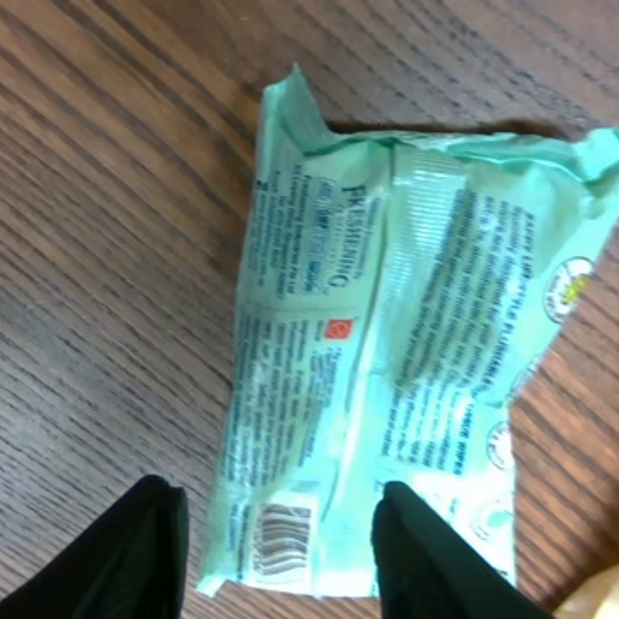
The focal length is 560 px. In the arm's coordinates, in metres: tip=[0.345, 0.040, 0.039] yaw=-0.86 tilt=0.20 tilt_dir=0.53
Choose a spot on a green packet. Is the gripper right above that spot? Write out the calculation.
Green packet: at (403, 320)
Going straight down, the gripper lands at: (269, 472)
Gap right in the picture ≈ 0.025 m
Gap up in the picture ≈ 0.029 m
Picture right, in the arm's axes = (cos(yaw), sin(yaw)) = (cos(-0.86), sin(-0.86)) = (0.652, -0.758)
Picture up, in the arm's axes = (-sin(yaw), cos(yaw)) = (0.758, 0.652)
Move = gap right × picture right + gap up × picture up = 0.025 × (0.652, -0.758) + 0.029 × (0.758, 0.652) = (0.038, 0.000) m
Target = tip + move = (0.345, 0.040) + (0.038, 0.000) = (0.383, 0.040) m
Length of the move = √(0.038² + 0.000²) = 0.038 m
Lined up (within 0.02 m)? 0.038 ≥ 0.02, so no
